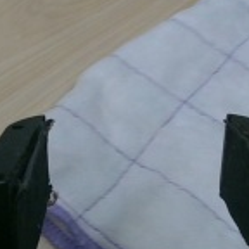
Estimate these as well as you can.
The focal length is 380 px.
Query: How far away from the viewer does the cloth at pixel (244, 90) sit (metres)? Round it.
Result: Around 0.21 m.
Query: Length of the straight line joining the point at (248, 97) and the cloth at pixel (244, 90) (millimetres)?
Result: Around 5 mm.
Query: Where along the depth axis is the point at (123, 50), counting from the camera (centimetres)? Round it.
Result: Around 23 cm.
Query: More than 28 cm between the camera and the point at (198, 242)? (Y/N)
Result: N.
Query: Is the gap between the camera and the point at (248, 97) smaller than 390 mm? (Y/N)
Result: Y.
